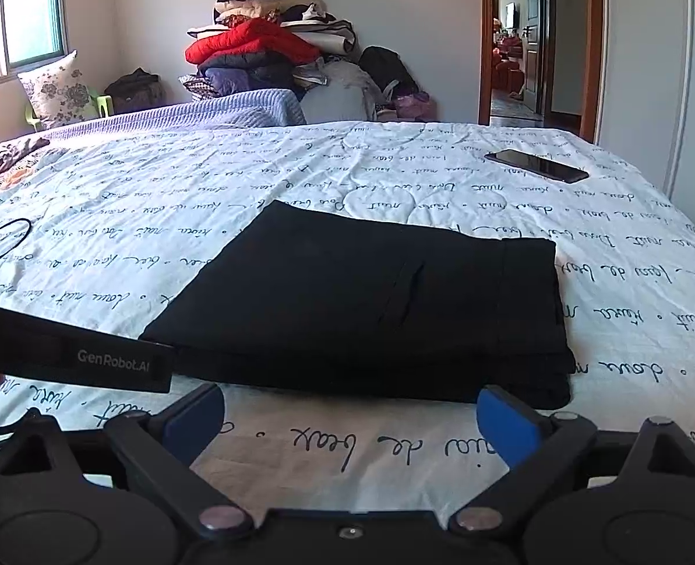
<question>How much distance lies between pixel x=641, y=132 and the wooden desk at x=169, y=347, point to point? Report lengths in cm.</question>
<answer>Not visible</answer>
<question>How far does the doorway lie from the point of view of this shot? Report lengths in cm.</question>
<answer>375.0 cm</answer>
<question>Please give distance of pixel x=381, y=313 from pixel x=586, y=299. Report lengths in cm.</question>
<answer>17.2 cm</answer>
